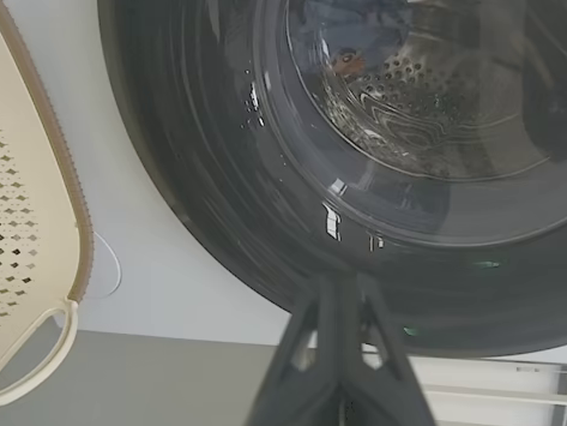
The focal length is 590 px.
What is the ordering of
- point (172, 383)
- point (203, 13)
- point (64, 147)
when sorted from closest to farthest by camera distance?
point (203, 13) → point (64, 147) → point (172, 383)

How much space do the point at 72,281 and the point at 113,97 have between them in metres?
0.161

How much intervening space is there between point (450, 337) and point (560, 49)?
0.767 feet

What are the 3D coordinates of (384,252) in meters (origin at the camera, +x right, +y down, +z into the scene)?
(0.080, 0.032, 0.457)

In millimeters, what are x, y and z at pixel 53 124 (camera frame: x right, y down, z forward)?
(-181, -71, 486)

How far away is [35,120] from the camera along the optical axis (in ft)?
1.581

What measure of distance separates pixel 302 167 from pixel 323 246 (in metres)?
0.064

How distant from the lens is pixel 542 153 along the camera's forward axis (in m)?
0.404

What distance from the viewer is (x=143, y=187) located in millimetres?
518

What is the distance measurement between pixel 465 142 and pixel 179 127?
0.208 metres

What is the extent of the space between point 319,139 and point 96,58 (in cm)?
18.0

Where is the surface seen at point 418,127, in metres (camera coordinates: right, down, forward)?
(0.103, -0.064, 0.434)

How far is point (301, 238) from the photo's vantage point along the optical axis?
0.457 m

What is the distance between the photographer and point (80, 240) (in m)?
0.526

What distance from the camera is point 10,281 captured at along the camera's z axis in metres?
0.529

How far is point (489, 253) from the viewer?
0.435 metres

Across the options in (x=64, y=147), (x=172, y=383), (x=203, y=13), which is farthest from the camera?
(x=172, y=383)

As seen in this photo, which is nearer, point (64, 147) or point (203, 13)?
point (203, 13)

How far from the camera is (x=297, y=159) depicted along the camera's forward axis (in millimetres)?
457

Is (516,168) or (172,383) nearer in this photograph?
(516,168)

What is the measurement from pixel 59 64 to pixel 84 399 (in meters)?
0.447

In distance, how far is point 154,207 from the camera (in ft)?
1.730

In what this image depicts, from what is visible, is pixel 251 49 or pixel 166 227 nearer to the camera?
pixel 251 49
